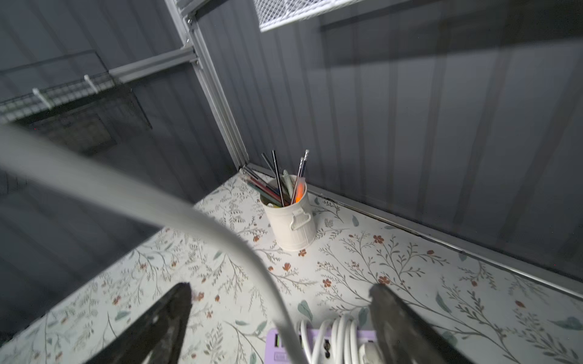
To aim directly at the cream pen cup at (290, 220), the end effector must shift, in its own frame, down.
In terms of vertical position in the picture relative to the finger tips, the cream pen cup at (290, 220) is further up.
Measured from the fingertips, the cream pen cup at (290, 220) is 26.9 cm away.
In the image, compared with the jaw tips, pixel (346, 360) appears lower.
